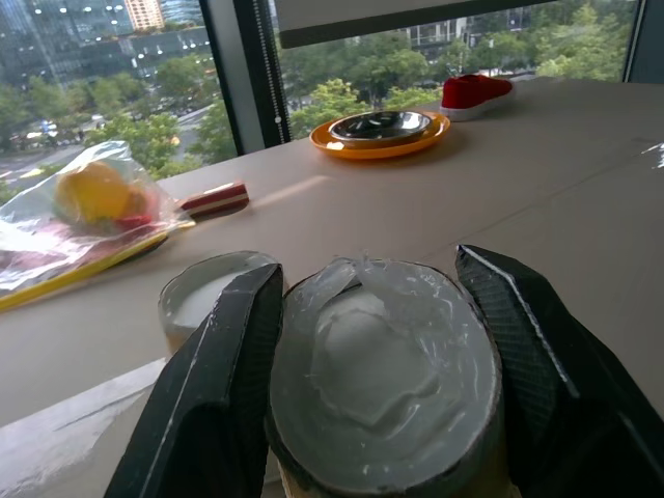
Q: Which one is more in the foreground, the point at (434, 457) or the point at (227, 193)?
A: The point at (434, 457)
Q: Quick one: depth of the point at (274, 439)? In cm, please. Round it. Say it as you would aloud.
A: Seven centimetres
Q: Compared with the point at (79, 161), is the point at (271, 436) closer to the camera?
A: Yes
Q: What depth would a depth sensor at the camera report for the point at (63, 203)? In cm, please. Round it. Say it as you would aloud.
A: Thirty-eight centimetres
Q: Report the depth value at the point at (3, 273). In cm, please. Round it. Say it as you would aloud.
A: Thirty-six centimetres
